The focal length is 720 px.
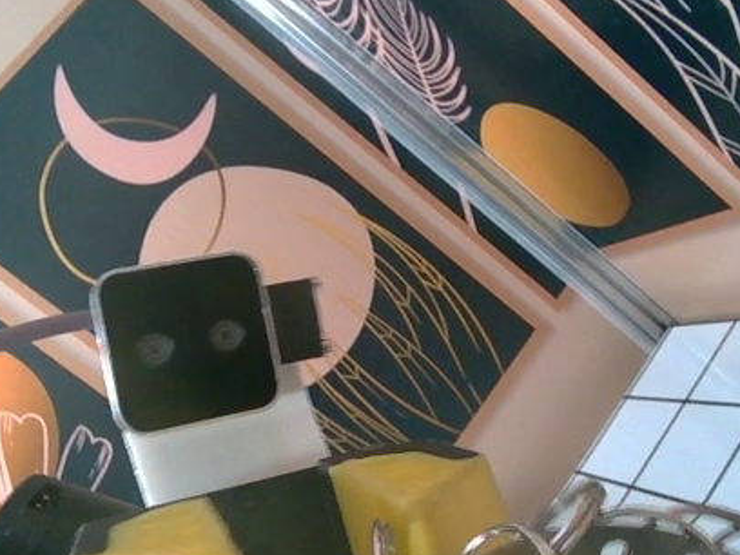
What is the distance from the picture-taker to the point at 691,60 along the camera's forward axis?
52.2 cm

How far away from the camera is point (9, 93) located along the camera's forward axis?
737 mm

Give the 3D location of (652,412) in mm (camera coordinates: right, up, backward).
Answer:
(287, -138, -721)

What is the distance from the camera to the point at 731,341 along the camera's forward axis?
68.8 centimetres

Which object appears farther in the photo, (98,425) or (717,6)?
(98,425)

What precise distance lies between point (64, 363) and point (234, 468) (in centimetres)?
60.5

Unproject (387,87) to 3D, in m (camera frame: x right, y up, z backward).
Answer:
(0.019, 0.207, -0.809)

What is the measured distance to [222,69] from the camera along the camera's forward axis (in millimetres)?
793

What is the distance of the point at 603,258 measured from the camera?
831 millimetres

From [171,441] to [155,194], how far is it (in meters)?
0.621

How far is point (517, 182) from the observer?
0.817m

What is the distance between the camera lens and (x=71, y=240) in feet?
2.408

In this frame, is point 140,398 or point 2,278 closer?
point 140,398

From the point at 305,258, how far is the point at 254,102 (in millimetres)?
178

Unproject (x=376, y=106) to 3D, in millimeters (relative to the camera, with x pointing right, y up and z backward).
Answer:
(7, 189, -814)

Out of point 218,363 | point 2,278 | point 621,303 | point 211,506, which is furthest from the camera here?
point 621,303

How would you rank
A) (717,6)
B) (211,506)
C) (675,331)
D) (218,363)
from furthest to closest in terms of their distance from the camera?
(675,331) > (717,6) > (218,363) > (211,506)

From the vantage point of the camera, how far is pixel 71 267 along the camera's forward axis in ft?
2.396

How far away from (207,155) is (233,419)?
0.633m

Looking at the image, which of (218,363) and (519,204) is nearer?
(218,363)

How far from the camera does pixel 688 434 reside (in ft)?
2.114

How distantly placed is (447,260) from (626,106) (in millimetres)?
282

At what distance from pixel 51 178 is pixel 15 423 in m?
0.250
